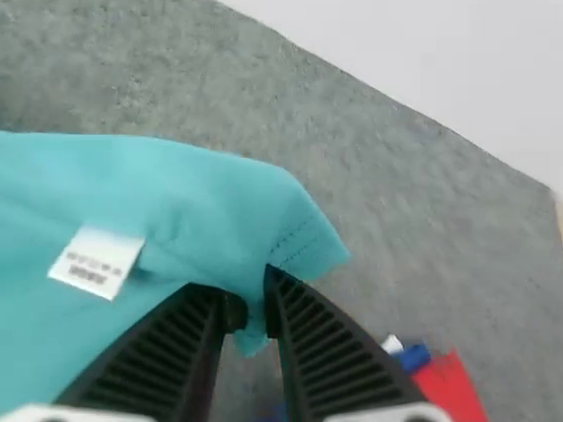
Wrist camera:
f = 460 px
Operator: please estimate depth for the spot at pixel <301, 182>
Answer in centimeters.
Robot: 37.2
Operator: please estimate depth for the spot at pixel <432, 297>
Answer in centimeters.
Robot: 39.1
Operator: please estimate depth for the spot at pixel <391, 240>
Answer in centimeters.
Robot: 39.5
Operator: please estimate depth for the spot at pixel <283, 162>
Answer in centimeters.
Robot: 37.0
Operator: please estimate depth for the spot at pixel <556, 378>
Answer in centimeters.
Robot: 42.7
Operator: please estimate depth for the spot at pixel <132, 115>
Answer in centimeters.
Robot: 32.0
